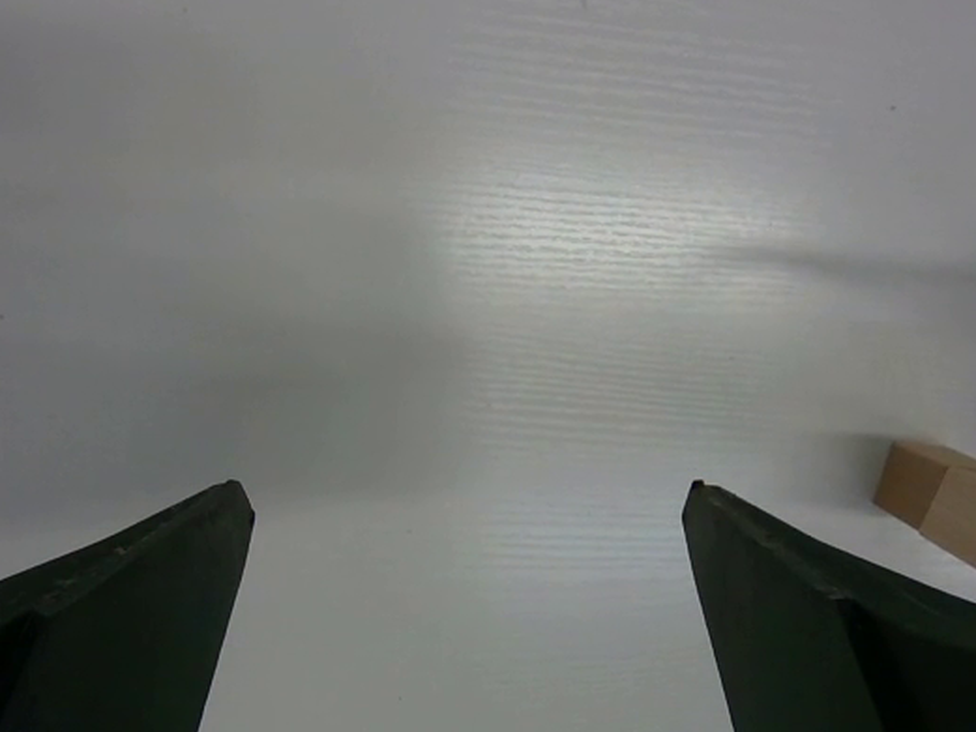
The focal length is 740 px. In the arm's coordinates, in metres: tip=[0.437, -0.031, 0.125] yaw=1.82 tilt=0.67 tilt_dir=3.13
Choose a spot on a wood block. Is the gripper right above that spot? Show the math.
Wood block: pixel (969, 502)
Where the gripper would land: (409, 391)
Gap right in the image: about 0.199 m
Gap up in the image: about -0.044 m
Image right, in the arm's axes = (cos(yaw), sin(yaw)) = (cos(1.82), sin(1.82)) = (-0.247, 0.969)
Image up, in the arm's axes = (-sin(yaw), cos(yaw)) = (-0.969, -0.247)
Move = gap right * image right + gap up * image up = 0.199 * (-0.247, 0.969) + (-0.044) * (-0.969, -0.247) = (-0.007, 0.204) m
New position = tip + move = (0.437, -0.031) + (-0.007, 0.204) = (0.430, 0.173) m
Distance to move = sqrt((-0.007)^2 + 0.204^2) = 0.204 m
Lined up (within 0.02 m)? 0.204 >= 0.02, so no
